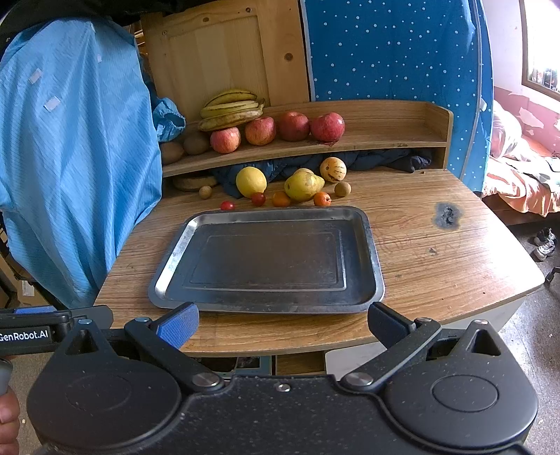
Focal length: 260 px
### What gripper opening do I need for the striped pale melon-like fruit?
52 millimetres

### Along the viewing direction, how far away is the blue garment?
305 millimetres

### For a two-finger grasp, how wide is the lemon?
55 millimetres

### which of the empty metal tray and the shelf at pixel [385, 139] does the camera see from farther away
The shelf

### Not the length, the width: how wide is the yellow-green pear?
58 millimetres

